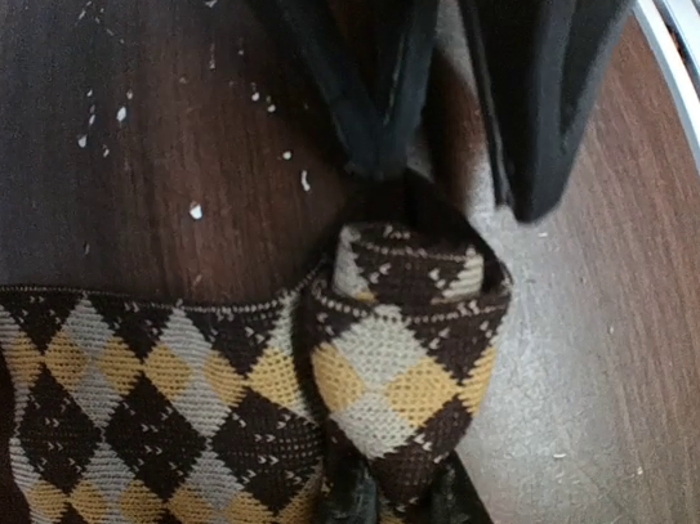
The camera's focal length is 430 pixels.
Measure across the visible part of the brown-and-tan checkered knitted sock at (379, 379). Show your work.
Real size ≈ 3.4 cm
Edges: (313, 361), (477, 406)
Size in pixels = √((477 - 313)² + (406 - 361)²) = 170 px
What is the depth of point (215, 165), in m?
0.108
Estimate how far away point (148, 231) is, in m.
0.103
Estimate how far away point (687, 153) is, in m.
0.132
